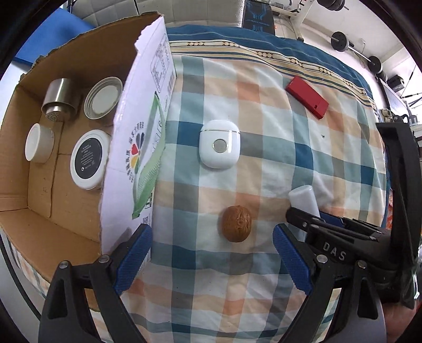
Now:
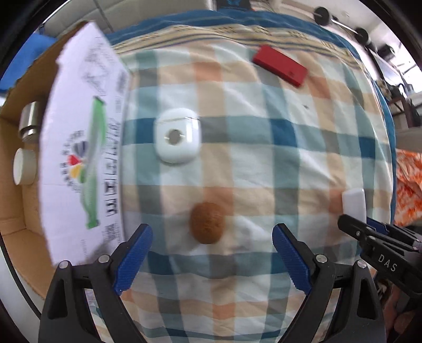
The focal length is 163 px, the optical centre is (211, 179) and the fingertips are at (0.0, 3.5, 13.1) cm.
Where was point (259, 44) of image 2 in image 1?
[293, 74]
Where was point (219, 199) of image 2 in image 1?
[248, 204]
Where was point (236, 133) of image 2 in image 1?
[268, 151]
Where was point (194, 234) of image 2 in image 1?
[223, 233]
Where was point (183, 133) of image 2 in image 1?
[227, 143]
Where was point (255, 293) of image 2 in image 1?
[263, 291]
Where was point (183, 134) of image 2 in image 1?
[227, 144]
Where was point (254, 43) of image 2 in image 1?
[288, 72]
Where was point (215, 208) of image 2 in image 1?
[246, 211]
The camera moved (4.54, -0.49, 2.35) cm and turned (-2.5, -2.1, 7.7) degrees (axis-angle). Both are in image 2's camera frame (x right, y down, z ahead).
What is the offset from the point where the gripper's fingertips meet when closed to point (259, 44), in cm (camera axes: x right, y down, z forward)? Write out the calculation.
Match in image 1: (293, 74)
Lens distortion: too large to triangulate
Depth ≈ 15.3 cm
Right of the camera ≈ 6.4 cm
Down from the camera ≈ -18.0 cm
From the fingertips = (right, down, depth) - fingertips = (6.4, -18.0, 15.3) - (0.0, 3.5, 13.1) = (6.4, -21.5, 2.2) cm
If I closed now, would that point be between the fingertips? no
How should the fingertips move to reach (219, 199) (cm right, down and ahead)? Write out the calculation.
Match in image 1: (248, 204)
Lens distortion: small
Corrected for the turn = (248, 204) rotated by (2.5, 2.1, -7.7) degrees = (257, 191)
Parallax in x = 257 - 219 = 38 px
Pixels from centre = 257 - 211 = 46 px
Depth = (focal length · move right - pixels from centre · move ahead) / parallax = (163 · 4.54 - 46 · 2.35) / 38 = (740.02 - 108.1) / 38 = 631.92 / 38 = 16.6 cm
Right of the camera = (x - centre x) · depth / focal length = (219 - 211) · 16.6 / 163 = 0.8 cm
Down from the camera = (y - centre y) · depth / focal length = (199 - 179) · 16.6 / 163 = 2.0 cm
From the fingertips = (right, down, depth) - fingertips = (0.8, 2.0, 16.6) - (0.0, 3.5, 13.1) = (0.8, -1.5, 3.5) cm
If I closed now, would that point be between the fingertips? no
